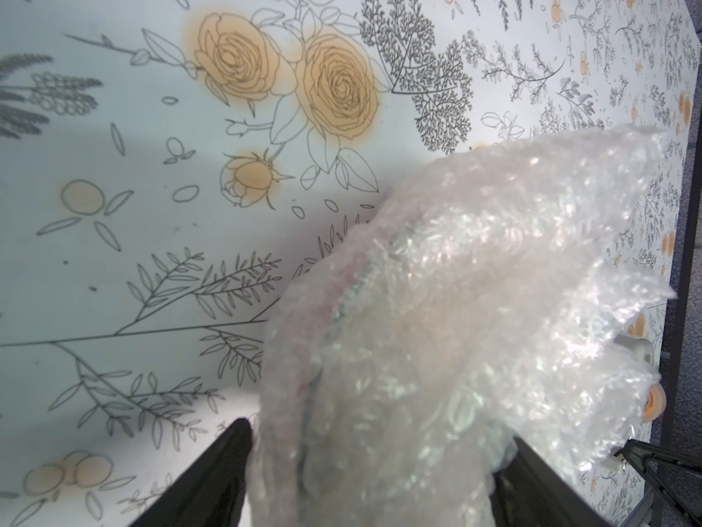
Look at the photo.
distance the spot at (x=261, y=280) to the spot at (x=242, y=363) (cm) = 3.0
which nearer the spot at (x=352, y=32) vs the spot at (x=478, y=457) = spot at (x=478, y=457)
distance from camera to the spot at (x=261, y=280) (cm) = 11.6
